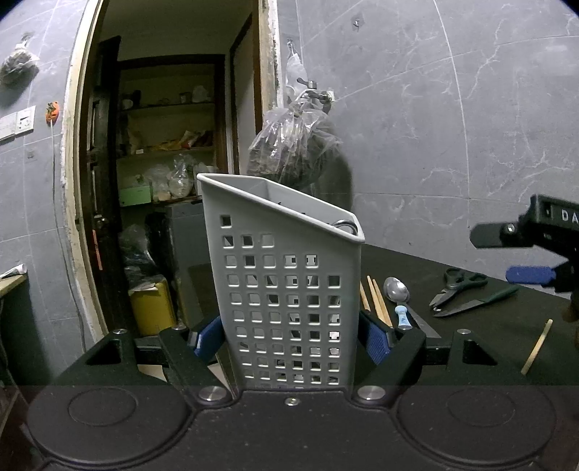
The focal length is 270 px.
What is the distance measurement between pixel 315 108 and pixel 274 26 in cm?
53.9

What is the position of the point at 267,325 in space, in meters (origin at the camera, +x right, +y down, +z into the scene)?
(-0.012, 0.036, 0.127)

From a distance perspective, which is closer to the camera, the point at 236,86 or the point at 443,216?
the point at 443,216

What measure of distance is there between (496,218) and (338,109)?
0.59 metres

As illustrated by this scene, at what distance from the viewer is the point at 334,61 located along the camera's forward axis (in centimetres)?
72.5

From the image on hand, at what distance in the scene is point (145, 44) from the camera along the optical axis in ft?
4.70

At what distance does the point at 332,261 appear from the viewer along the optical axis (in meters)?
0.12

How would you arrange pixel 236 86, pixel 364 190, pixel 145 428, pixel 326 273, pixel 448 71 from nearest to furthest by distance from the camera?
1. pixel 145 428
2. pixel 326 273
3. pixel 448 71
4. pixel 364 190
5. pixel 236 86

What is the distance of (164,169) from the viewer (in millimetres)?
1889

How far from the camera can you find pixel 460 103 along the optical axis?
413 mm

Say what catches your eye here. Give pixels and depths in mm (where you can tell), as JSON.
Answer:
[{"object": "plastic bag", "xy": [292, 145], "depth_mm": 641}, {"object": "green-handled knife", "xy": [478, 303], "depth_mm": 326}, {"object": "single wooden stick", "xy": [536, 347]}, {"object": "open doorway", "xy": [166, 145], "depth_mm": 1821}, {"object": "grey perforated utensil holder", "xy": [286, 289], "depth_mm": 121}]

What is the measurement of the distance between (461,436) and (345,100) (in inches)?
33.98

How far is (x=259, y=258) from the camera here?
4.66 inches

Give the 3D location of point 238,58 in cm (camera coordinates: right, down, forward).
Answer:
(-40.6, -142.7, 161.4)

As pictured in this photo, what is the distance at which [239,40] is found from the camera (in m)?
1.55

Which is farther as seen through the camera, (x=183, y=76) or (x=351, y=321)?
(x=183, y=76)

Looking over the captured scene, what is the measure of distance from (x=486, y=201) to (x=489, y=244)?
33.4 cm

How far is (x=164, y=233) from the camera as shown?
1.67m
